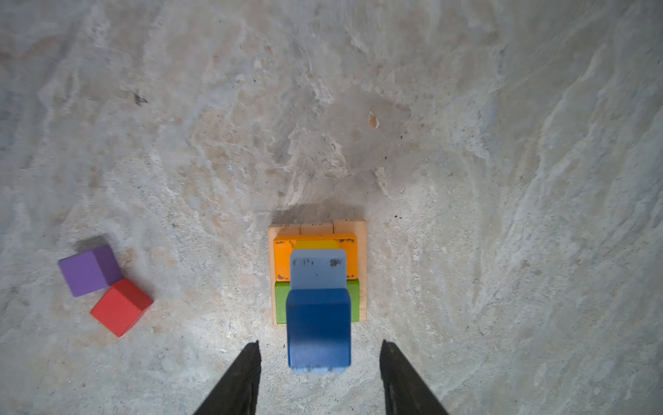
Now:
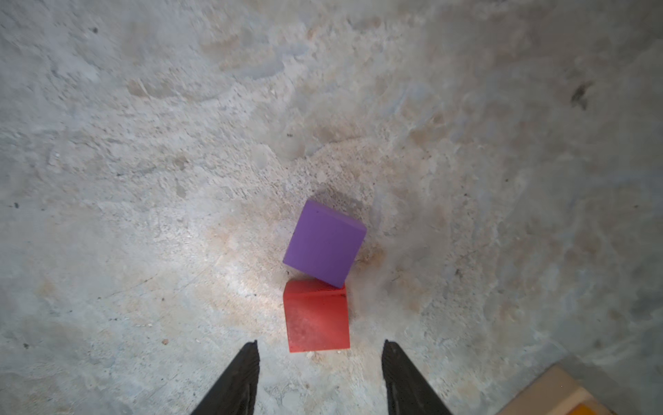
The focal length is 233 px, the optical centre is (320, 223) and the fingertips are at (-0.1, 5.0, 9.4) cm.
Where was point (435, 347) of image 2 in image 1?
[205, 271]
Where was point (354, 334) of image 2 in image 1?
[160, 301]
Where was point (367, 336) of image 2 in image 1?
[167, 296]
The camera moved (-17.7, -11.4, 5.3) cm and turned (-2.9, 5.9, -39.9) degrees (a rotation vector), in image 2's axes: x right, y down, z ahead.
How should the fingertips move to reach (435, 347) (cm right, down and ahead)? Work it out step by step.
Same point in image 1: (205, 271)
Lens distortion: small
Corrected for the turn = (205, 271) rotated by (2.9, -5.9, 39.9) degrees = (175, 164)
Parallax in x = 175 − 435 = -260 px
Pixels from centre = 175 − 320 = -145 px
Depth = (focal length × move right − pixels from centre × move ahead) ÷ parallax = (233 × (-17.7) − (-145) × 5.3) ÷ (-260) = (-4124.1 − (-768.5)) ÷ (-260) = -3355.6 ÷ (-260) = 12.9 cm
Right of the camera ≈ 6.5 cm
Down from the camera ≈ 6.4 cm
Offset = (right, down, depth) − fingertips = (6.5, 6.4, 12.9) − (-0.1, 5.0, 9.4) = (6.6, 1.4, 3.5) cm
If I closed now, would that point be between the fingertips? no
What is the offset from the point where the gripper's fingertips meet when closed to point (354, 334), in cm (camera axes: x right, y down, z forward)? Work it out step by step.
Same point in image 1: (160, 301)
Lens distortion: small
Corrected for the turn = (160, 301) rotated by (2.9, -5.9, 39.9) degrees = (114, 157)
Parallax in x = 114 − 354 = -240 px
Pixels from centre = 114 − 320 = -206 px
Depth = (focal length × move right − pixels from centre × move ahead) ÷ parallax = (233 × (-17.7) − (-206) × 5.3) ÷ (-240) = (-4124.1 − (-1091.8)) ÷ (-240) = -3032.3 ÷ (-240) = 12.6 cm
Right of the camera ≈ 1.9 cm
Down from the camera ≈ 5.6 cm
Offset = (right, down, depth) − fingertips = (1.9, 5.6, 12.6) − (-0.1, 5.0, 9.4) = (2.0, 0.6, 3.2) cm
If I closed now, would that point be between the fingertips? no
